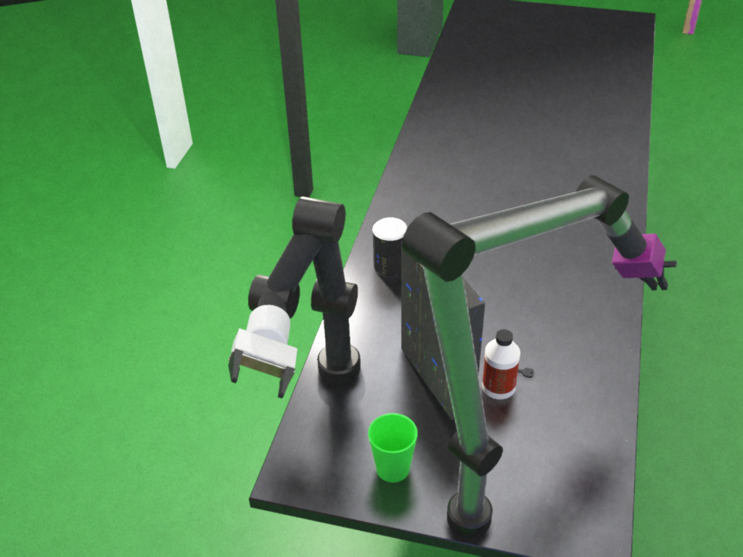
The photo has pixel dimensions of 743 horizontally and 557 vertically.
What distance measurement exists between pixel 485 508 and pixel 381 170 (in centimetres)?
200.4

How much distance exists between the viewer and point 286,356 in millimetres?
1368

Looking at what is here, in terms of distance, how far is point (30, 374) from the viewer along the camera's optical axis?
2.593 meters

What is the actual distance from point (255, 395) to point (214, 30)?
87.93 inches

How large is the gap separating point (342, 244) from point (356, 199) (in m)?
0.250

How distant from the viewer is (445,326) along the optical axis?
107.9 centimetres

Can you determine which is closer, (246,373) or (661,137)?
(246,373)

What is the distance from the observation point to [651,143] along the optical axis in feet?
11.130

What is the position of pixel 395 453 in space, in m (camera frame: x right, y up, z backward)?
(0.040, -0.287, -1.465)

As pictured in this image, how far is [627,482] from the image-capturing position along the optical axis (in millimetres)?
1530

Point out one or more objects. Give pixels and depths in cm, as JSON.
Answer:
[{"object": "can", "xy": [388, 246], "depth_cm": 186.3}, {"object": "cup", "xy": [392, 439], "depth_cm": 155.4}]

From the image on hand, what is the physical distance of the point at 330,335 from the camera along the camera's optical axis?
164.2 centimetres

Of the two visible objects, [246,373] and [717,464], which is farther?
[246,373]

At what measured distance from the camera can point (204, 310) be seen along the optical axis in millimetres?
2776

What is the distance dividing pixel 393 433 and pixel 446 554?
72.5 cm

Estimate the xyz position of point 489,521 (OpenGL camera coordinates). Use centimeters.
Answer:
(19.1, -39.2, -144.8)

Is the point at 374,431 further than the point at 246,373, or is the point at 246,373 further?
the point at 246,373

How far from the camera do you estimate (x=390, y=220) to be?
1.894 meters
